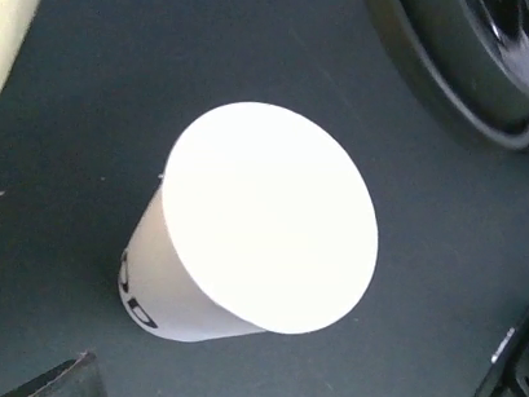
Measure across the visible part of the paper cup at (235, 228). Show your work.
True size ~ 8.4 cm
Opposite edges: (156, 192), (365, 289)
Apparent size = sqrt((365 - 156)**2 + (289 - 192)**2) = 230 px
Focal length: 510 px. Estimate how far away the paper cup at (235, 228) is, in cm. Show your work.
Depth = focal length * true size / apparent size = 510 * 8.4 / 230 = 18.6 cm
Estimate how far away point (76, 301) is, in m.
0.236
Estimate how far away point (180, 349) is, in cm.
25.6
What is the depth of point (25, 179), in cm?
24.2
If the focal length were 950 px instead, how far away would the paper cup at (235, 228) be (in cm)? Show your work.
Depth = focal length * true size / apparent size = 950 * 8.4 / 230 = 34.7 cm
